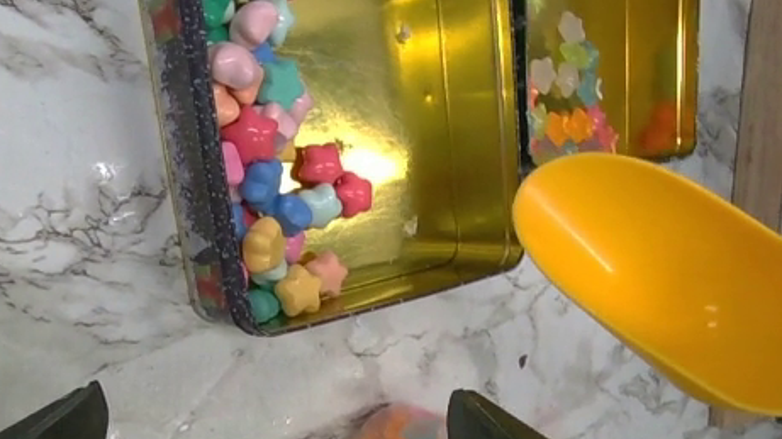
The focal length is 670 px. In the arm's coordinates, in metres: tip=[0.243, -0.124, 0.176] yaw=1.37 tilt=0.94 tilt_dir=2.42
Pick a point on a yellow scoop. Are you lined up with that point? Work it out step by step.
Yellow scoop: at (720, 302)
Going straight down, the gripper lands at: (77, 334)
Gap right in the image ≈ 0.173 m
Gap up in the image ≈ 0.017 m
Image right, in the arm's axes = (cos(yaw), sin(yaw)) = (cos(1.37), sin(1.37)) = (0.199, 0.980)
Image up, in the arm's axes = (-sin(yaw), cos(yaw)) = (-0.980, 0.199)
Move = gap right × image right + gap up × image up = 0.173 × (0.199, 0.980) + 0.017 × (-0.980, 0.199) = (0.018, 0.173) m
Target = tip + move = (0.243, -0.124) + (0.018, 0.173) = (0.261, 0.049) m
Length of the move = √(0.018² + 0.173²) = 0.174 m
Lined up (within 0.02 m)? 0.174 ≥ 0.02, so no
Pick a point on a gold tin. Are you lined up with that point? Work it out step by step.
Gold tin: at (399, 44)
Going straight down, the gripper lands at: (77, 334)
Gap right in the image ≈ 0.170 m
Gap up in the image ≈ 0.145 m
Image right, in the arm's axes = (cos(yaw), sin(yaw)) = (cos(1.37), sin(1.37)) = (0.199, 0.980)
Image up, in the arm's axes = (-sin(yaw), cos(yaw)) = (-0.980, 0.199)
Move = gap right × image right + gap up × image up = 0.170 × (0.199, 0.980) + 0.145 × (-0.980, 0.199) = (-0.108, 0.195) m
Target = tip + move = (0.243, -0.124) + (-0.108, 0.195) = (0.135, 0.071) m
Length of the move = √((-0.108)² + 0.195²) = 0.223 m
Lined up (within 0.02 m)? 0.223 ≥ 0.02, so no
